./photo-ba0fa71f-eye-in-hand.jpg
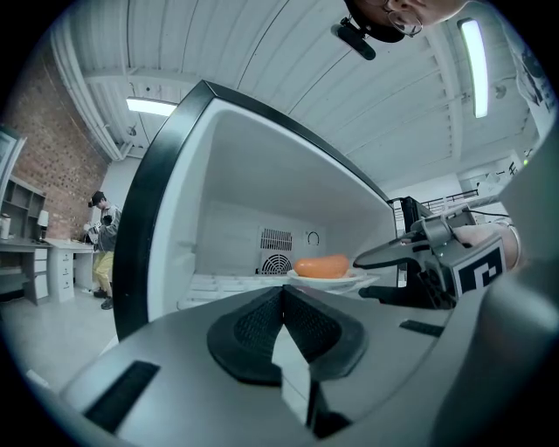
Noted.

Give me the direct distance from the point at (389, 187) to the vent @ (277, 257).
357.8 centimetres
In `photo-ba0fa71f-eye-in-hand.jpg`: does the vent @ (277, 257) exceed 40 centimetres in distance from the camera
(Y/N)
N
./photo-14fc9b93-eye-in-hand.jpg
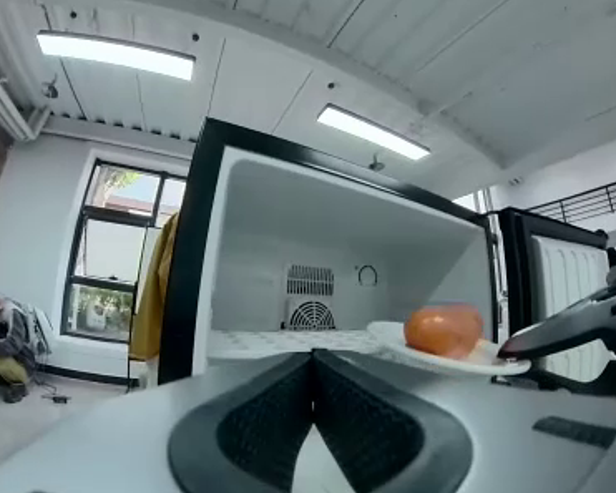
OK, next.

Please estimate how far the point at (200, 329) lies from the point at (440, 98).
262.9 centimetres
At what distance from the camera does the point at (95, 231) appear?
249.2 centimetres
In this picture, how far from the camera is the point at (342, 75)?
159.1 centimetres
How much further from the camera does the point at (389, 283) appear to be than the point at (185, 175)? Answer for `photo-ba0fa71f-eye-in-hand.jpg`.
16.4 centimetres
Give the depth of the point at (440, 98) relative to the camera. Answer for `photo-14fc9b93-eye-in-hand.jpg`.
194.4 centimetres
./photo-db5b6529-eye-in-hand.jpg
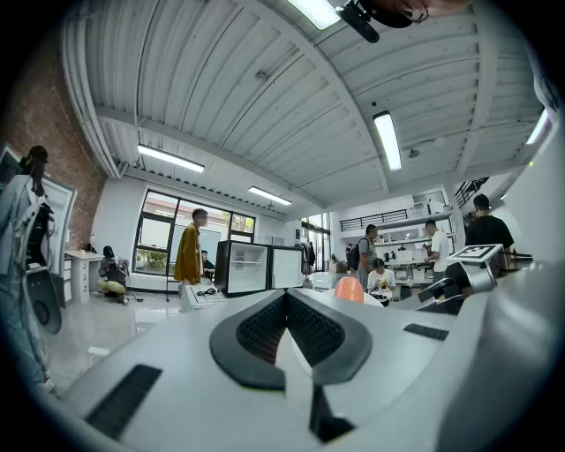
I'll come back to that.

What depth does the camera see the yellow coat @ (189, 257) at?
137.1 centimetres
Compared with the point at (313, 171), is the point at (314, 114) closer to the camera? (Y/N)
Y
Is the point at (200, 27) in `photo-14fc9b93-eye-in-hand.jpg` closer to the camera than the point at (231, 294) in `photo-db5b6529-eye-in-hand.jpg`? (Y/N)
N
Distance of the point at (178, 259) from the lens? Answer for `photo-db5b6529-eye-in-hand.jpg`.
134.6 centimetres
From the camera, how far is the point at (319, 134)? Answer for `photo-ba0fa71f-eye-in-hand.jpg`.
176.3 centimetres
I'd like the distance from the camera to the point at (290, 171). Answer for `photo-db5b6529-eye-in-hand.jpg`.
271.3 centimetres
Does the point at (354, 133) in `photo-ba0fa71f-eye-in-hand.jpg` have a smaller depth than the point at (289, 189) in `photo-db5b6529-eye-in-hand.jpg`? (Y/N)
Y
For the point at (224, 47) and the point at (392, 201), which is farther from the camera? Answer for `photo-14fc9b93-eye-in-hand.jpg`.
The point at (224, 47)
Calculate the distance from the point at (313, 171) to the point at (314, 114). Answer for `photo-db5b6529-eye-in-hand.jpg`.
131.9 centimetres
